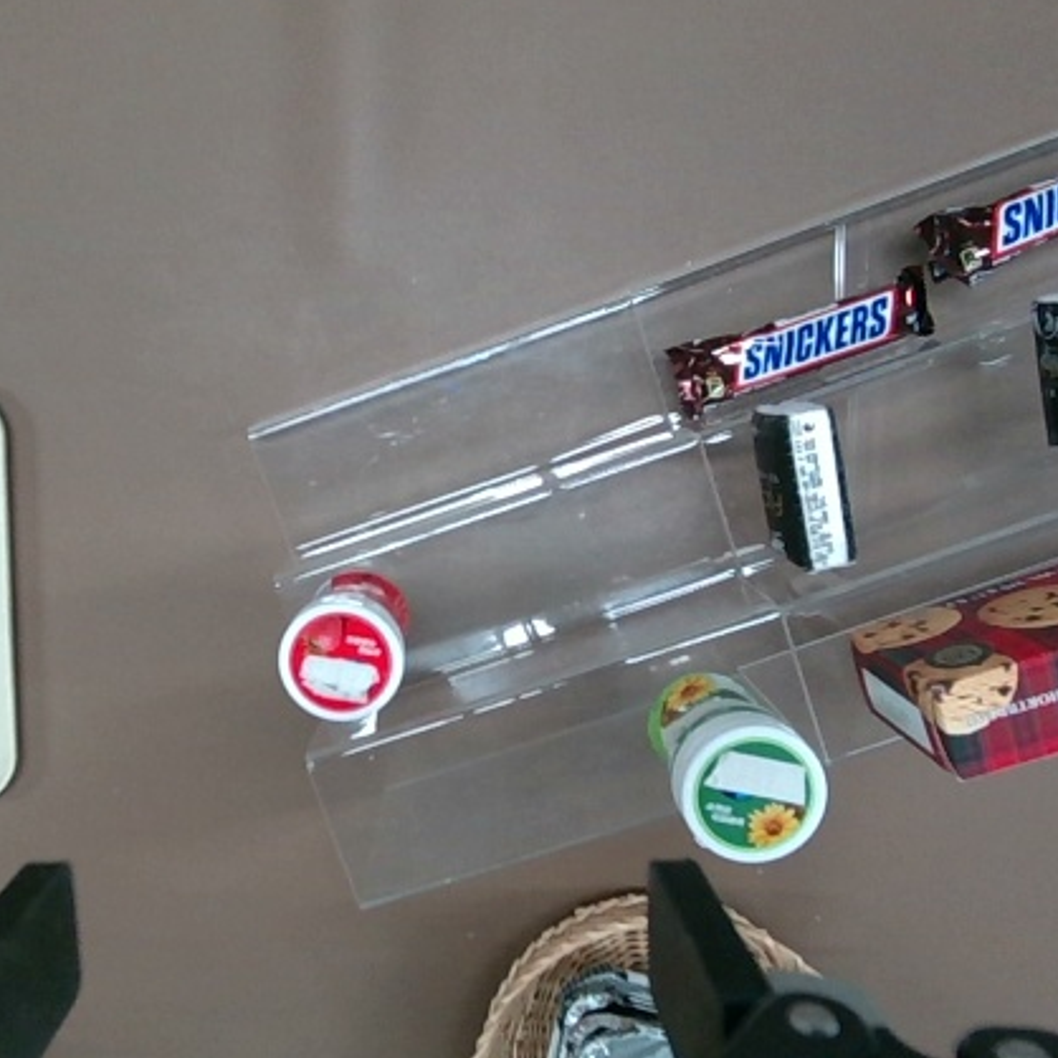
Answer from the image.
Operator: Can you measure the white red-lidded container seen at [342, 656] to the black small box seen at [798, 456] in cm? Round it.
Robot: 21 cm
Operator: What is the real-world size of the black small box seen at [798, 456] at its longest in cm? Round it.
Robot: 7 cm
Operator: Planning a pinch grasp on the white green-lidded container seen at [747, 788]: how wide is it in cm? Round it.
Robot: 5 cm
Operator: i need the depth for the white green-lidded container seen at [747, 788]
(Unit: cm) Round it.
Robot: 35 cm
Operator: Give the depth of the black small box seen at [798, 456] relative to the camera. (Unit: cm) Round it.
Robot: 43 cm
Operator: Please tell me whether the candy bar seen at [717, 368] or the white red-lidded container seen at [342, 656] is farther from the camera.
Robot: the candy bar
